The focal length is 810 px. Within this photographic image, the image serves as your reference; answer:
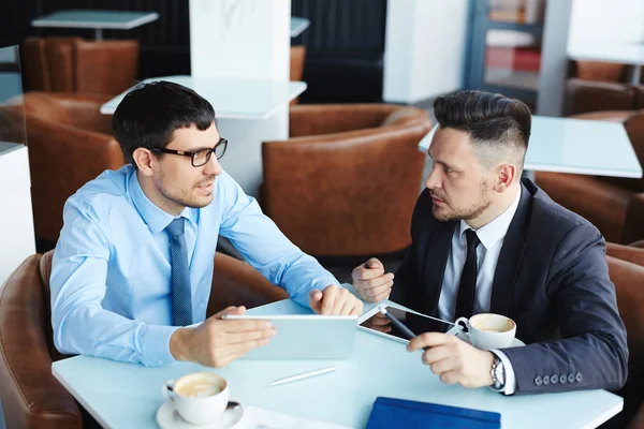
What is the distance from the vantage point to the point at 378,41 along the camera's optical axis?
27.2 feet

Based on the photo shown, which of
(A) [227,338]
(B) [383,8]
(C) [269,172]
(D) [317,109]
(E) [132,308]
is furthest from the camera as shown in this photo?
(B) [383,8]

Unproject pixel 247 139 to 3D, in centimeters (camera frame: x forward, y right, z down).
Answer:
(455, -42, -42)

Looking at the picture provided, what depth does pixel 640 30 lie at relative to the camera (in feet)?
25.0

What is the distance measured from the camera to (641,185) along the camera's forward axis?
410 cm

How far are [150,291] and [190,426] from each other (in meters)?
0.83

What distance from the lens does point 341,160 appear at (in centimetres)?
393

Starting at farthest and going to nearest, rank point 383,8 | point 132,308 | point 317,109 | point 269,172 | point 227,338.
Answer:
point 383,8 > point 317,109 > point 269,172 > point 132,308 > point 227,338

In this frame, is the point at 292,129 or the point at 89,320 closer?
the point at 89,320

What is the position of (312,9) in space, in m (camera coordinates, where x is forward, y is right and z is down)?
(8.16, -0.09, -2.06)

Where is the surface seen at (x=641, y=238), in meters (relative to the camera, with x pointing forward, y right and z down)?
(3.48, 1.37, 0.10)

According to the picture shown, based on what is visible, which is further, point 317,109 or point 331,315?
point 317,109

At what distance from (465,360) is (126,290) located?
100 cm

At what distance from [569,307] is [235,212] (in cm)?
101

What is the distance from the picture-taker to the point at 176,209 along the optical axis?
2238 mm

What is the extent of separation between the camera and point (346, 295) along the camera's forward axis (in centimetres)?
198

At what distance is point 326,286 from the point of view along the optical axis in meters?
2.05

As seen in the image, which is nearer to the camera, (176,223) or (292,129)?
(176,223)

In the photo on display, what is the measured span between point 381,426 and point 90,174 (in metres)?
2.71

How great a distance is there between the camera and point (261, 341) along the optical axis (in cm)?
167

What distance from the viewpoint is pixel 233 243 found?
2.50 metres

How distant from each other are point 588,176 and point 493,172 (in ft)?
7.62

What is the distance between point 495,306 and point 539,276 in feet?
0.50
